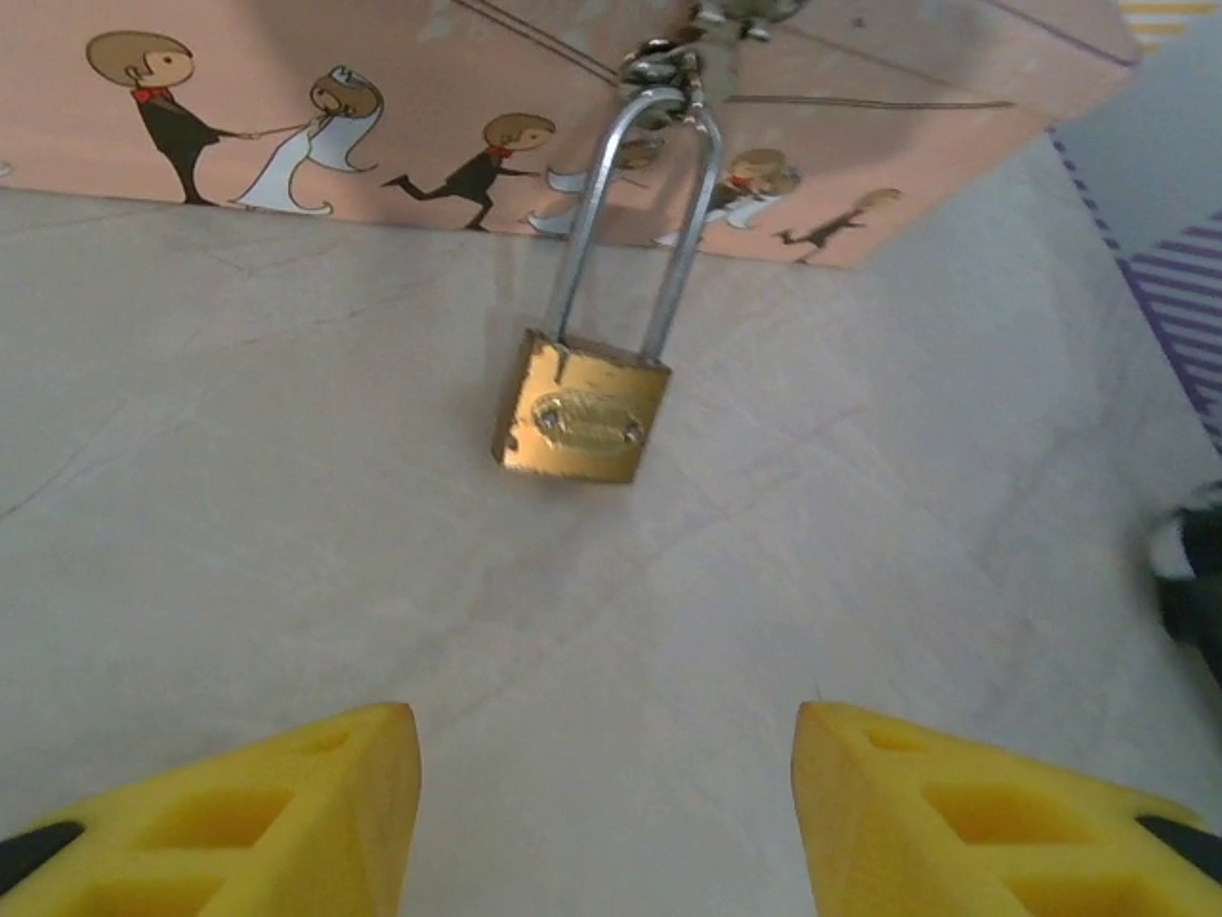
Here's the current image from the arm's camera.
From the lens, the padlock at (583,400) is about 14.2 cm away.
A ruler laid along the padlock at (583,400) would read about 7.3 cm.
